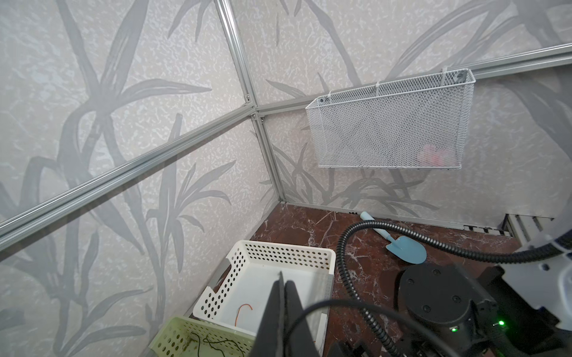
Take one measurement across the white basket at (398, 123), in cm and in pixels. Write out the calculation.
Physical size ~ 20.4 cm
Opposite edges: (388, 82), (403, 167)
Size in pixels = sqrt((403 - 388)**2 + (167 - 82)**2) = 86 px
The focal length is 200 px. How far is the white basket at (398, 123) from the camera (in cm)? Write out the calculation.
Depth = focal length * physical size / size in pixels = 200 * 20.4 / 86 = 47.4 cm
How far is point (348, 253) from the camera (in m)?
0.572
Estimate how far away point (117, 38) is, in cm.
42.4
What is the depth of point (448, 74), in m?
0.432
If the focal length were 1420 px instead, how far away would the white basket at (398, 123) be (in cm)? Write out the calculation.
Depth = focal length * physical size / size in pixels = 1420 * 20.4 / 86 = 336.8 cm
